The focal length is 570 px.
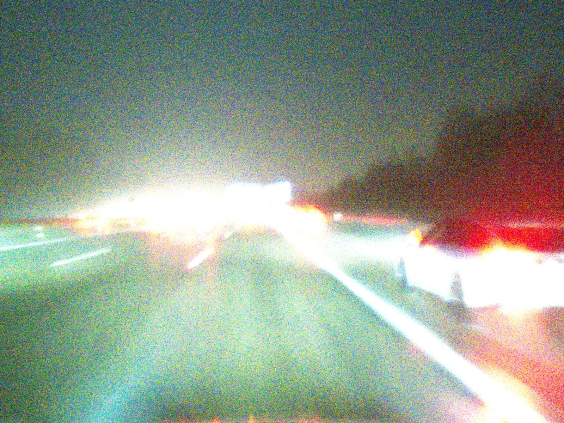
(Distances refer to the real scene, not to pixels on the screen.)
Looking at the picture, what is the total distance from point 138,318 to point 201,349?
203cm

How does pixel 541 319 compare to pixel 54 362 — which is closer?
pixel 54 362

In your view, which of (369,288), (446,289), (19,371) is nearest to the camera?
(19,371)

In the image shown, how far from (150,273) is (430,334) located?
801 cm

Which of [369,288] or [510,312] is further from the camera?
[369,288]

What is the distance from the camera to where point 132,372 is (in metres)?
5.40

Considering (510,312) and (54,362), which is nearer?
(54,362)

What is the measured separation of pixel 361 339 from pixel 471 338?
1.36 meters

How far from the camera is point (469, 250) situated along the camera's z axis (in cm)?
803

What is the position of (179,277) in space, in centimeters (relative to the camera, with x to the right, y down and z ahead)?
(-221, 135, 1219)

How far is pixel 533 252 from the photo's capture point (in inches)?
257

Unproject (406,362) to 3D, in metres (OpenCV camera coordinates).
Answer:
(1.26, 1.47, 5.83)

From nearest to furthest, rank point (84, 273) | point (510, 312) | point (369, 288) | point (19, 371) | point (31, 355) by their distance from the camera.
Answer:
point (19, 371) < point (31, 355) < point (510, 312) < point (369, 288) < point (84, 273)

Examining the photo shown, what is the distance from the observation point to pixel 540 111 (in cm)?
3912

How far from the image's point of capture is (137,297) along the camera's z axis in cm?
964

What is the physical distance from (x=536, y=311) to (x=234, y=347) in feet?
10.7

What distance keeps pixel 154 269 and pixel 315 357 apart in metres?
8.60

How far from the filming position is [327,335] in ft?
23.2

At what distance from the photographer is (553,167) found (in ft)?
129

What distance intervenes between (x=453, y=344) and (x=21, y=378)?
451 centimetres

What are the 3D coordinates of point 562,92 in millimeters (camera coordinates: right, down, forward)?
(19019, -7677, 39056)

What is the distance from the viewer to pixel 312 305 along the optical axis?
9.27 meters

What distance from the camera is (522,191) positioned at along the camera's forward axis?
39.4 m
